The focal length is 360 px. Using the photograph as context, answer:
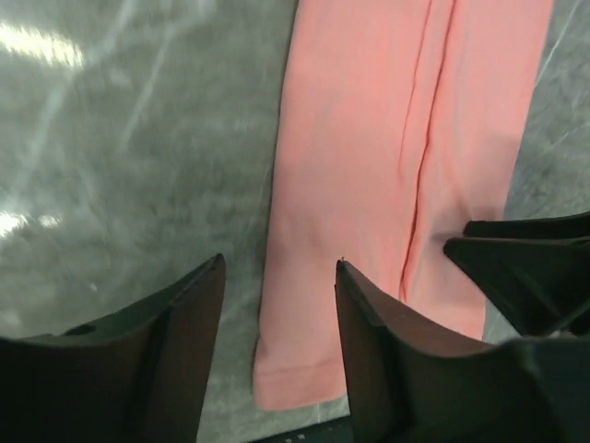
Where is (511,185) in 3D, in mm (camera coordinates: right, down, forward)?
(199, -35, 328)

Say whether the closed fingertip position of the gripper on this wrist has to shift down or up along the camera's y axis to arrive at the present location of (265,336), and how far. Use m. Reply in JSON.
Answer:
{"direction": "down", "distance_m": 0.053}

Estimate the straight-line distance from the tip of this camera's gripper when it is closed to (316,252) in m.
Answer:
0.089

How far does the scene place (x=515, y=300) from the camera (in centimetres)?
22.7

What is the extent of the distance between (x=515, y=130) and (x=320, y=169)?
0.667 feet

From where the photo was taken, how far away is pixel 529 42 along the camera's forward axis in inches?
11.46

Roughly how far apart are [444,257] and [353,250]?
10.1 cm

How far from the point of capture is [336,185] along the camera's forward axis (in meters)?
0.231

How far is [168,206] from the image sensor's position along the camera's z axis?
0.599 ft

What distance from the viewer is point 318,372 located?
25.3cm

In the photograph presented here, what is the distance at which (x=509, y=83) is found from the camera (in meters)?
0.291

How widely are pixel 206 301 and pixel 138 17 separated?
0.129 metres

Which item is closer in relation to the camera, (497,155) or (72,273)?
(72,273)

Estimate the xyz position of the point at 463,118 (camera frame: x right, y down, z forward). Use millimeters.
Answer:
(130, -80, 274)

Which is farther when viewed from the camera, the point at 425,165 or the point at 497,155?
the point at 497,155

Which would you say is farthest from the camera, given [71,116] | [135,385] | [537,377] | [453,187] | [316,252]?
[453,187]

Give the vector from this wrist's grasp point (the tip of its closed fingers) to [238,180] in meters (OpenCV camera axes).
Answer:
(-0.024, -0.041, 0.048)

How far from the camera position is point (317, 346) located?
251 millimetres

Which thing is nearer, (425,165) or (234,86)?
(234,86)

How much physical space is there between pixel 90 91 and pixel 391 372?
0.532 feet

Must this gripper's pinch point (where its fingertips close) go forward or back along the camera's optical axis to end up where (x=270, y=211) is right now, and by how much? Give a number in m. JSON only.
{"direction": "forward", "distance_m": 0.063}

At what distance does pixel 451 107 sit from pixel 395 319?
0.229 metres

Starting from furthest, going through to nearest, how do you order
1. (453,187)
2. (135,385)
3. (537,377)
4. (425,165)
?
(453,187), (425,165), (135,385), (537,377)

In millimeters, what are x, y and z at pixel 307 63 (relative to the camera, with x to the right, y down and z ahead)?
(8, -89, 199)

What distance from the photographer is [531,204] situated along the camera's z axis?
1.156ft

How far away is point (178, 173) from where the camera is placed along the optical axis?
0.181m

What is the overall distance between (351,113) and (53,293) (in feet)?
0.617
